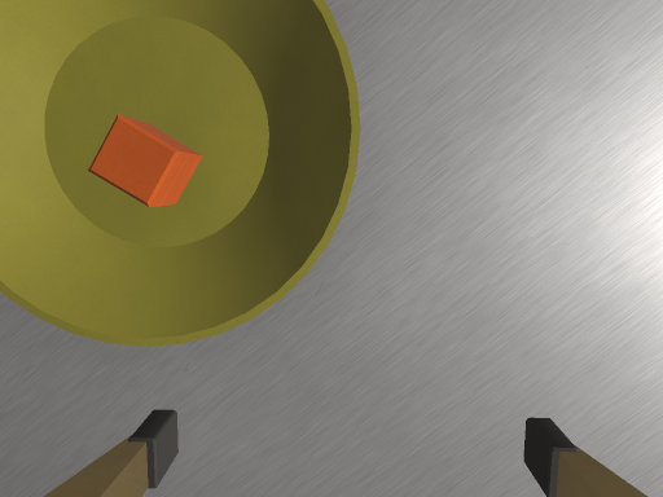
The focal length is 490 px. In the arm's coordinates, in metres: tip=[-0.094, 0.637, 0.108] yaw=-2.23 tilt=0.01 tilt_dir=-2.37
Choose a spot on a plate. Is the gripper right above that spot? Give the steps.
Plate: at (209, 99)
Spot straight below the gripper: (346, 349)
Offset right in the picture ~ -0.053 m
Offset up in the picture ~ 0.097 m
Picture right, in the arm's axes = (cos(yaw), sin(yaw)) = (cos(-2.23), sin(-2.23)) = (-0.612, -0.790)
Picture up, in the arm's axes = (-sin(yaw), cos(yaw)) = (0.790, -0.612)
Move = offset right * picture right + offset up * picture up = -0.053 * (-0.612, -0.790) + 0.097 * (0.790, -0.612) = (0.109, -0.017) m
New position = tip + move = (-0.094, 0.637) + (0.109, -0.017) = (0.015, 0.620) m
Length of the move = sqrt(0.109**2 + (-0.017)**2) = 0.110 m
Lined up (within 0.02 m)? 0.110 >= 0.02, so no
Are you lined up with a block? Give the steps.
Block: at (144, 162)
Spot straight below the gripper: (346, 349)
Offset right in the picture ~ -0.066 m
Offset up in the picture ~ 0.073 m
Picture right, in the arm's axes = (cos(yaw), sin(yaw)) = (cos(-2.23), sin(-2.23)) = (-0.612, -0.790)
Picture up, in the arm's axes = (-sin(yaw), cos(yaw)) = (0.790, -0.612)
Move = offset right * picture right + offset up * picture up = -0.066 * (-0.612, -0.790) + 0.073 * (0.790, -0.612) = (0.098, 0.007) m
New position = tip + move = (-0.094, 0.637) + (0.098, 0.007) = (0.004, 0.644) m
Length of the move = sqrt(0.098**2 + 0.007**2) = 0.098 m
Lined up (within 0.02 m)? 0.098 >= 0.02, so no
